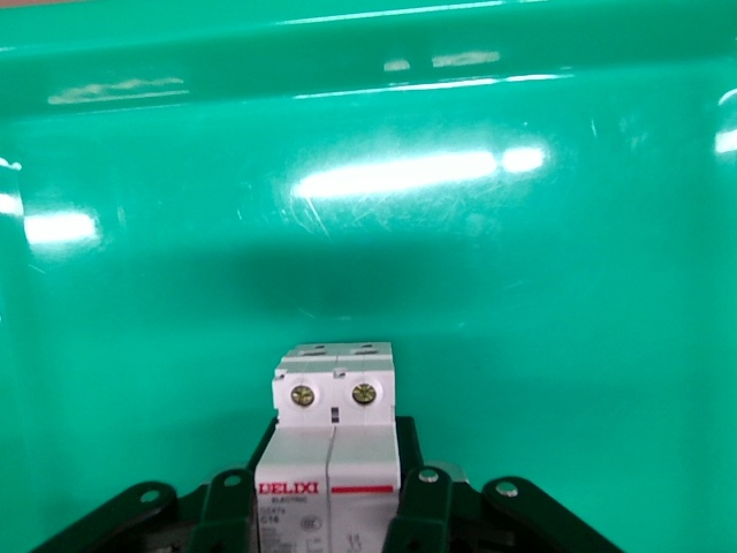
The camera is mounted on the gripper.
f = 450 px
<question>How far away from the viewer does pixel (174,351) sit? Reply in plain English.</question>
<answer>In camera coordinates, pixel (174,351) has a depth of 17.4 centimeters.</answer>
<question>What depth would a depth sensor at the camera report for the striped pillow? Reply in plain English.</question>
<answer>I'd need a view that shows the striped pillow, and this one doesn't.</answer>
